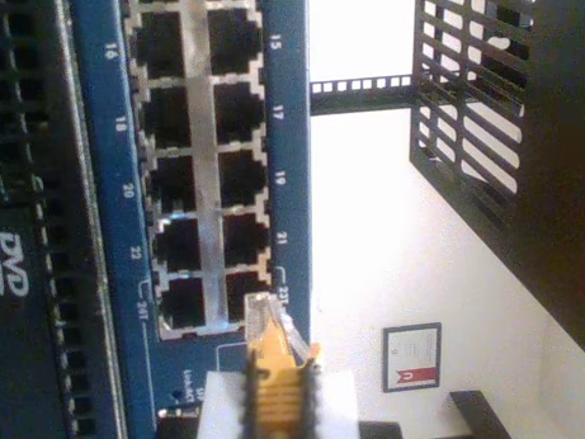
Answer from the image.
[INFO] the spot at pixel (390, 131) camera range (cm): 260.1
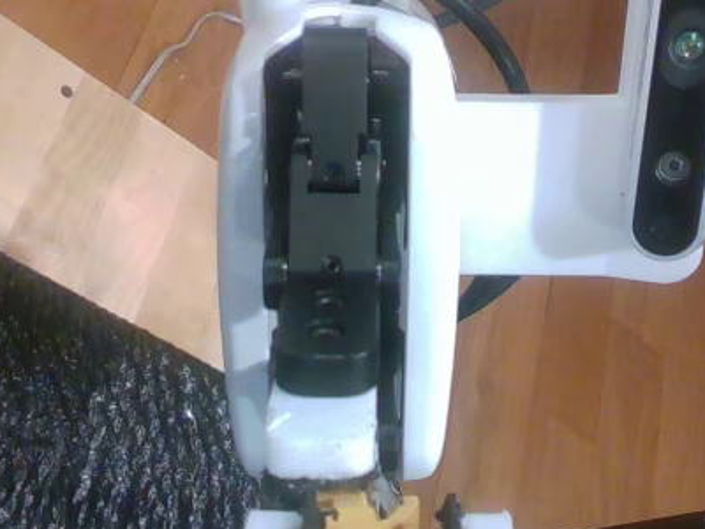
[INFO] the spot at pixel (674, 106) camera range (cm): 24.0
